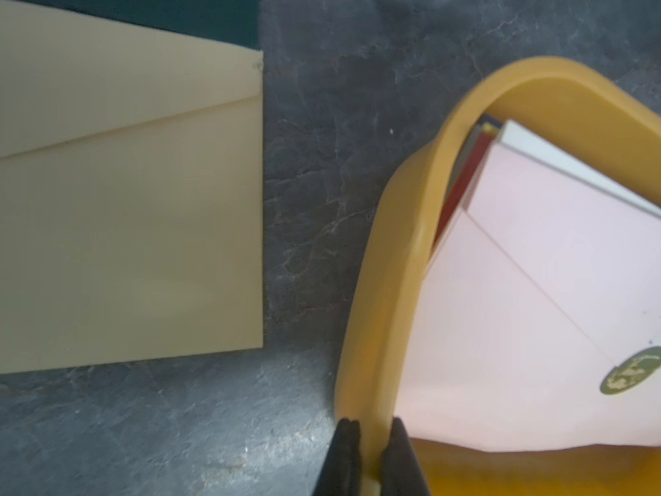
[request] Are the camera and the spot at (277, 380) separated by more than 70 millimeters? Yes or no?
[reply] Yes
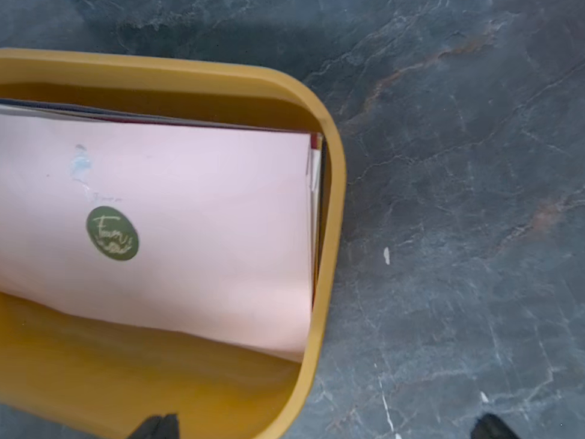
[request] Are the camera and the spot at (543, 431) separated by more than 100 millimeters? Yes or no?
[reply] Yes
